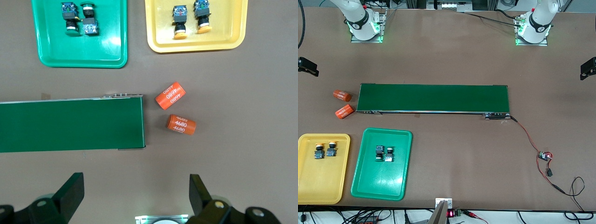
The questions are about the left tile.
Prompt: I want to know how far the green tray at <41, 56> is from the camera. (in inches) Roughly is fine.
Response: Roughly 20 in from the viewpoint.

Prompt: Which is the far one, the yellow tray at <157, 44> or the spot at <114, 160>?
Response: the spot at <114, 160>

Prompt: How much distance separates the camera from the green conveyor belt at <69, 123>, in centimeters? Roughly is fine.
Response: It's roughly 51 cm from the lens.

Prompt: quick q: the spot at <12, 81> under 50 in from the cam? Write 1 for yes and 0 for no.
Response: 1

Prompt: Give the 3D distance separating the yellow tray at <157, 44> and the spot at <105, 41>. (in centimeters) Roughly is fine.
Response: I get 15 cm.

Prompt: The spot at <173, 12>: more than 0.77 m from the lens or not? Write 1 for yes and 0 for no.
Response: 0

